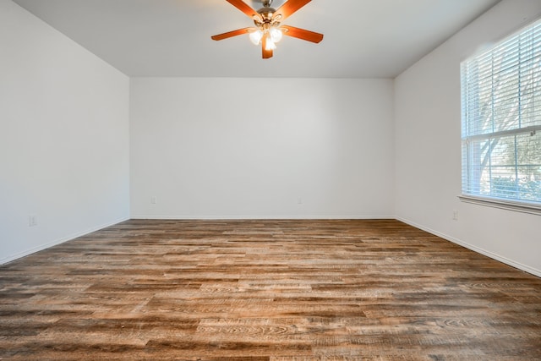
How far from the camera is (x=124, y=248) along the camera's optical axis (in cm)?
297

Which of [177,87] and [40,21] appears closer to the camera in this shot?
[40,21]

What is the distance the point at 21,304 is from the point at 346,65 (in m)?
4.67

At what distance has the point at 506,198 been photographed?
2.50 m

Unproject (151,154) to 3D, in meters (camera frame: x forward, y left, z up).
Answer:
(4.69, 2.26, 0.50)

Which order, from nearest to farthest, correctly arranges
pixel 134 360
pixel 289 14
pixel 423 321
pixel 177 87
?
pixel 134 360
pixel 423 321
pixel 289 14
pixel 177 87

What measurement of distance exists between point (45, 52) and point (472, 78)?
16.5 feet

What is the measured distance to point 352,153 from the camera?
4.72 meters

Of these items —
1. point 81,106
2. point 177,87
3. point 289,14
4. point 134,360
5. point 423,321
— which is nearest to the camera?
point 134,360

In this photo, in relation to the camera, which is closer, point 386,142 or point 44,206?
point 44,206

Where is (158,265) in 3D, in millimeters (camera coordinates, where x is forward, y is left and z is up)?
(2414, 1097, -836)

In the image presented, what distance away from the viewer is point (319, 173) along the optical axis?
186 inches

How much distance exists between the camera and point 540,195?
7.16ft

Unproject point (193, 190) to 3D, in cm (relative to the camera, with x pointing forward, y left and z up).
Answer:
(471, 148, -19)

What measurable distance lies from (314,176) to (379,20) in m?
2.62

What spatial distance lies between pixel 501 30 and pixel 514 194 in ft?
5.39

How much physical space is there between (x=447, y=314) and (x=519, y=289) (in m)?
0.84

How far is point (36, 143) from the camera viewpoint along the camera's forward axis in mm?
2812

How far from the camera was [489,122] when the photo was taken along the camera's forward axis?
267 cm

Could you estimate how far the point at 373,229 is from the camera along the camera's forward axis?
3.85 m

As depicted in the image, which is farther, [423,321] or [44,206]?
[44,206]

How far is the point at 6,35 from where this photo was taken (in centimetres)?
247

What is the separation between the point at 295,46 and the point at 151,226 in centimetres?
353
